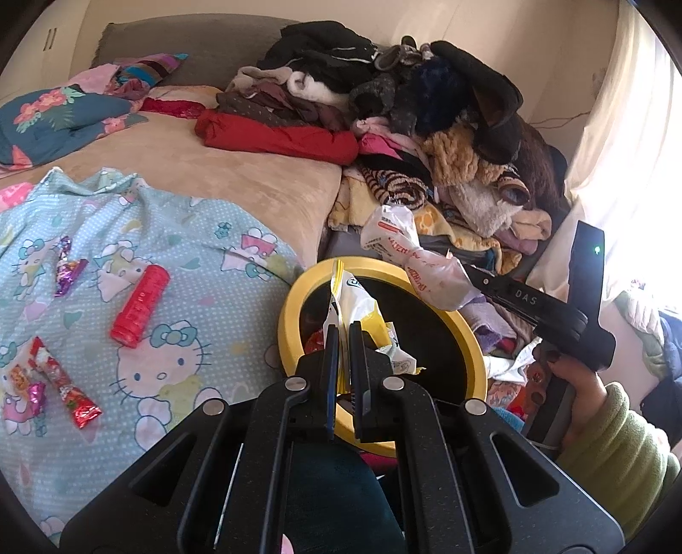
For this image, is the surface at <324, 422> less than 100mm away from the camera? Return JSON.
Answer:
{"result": true}
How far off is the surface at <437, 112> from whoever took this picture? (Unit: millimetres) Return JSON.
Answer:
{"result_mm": 710}
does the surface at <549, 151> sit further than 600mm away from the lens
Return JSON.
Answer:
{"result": true}
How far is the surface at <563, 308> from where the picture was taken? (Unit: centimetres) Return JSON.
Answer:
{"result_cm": 14.8}
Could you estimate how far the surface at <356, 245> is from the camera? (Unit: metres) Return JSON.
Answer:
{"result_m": 0.892}
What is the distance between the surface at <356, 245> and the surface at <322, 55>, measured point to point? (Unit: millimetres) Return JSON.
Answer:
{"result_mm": 741}
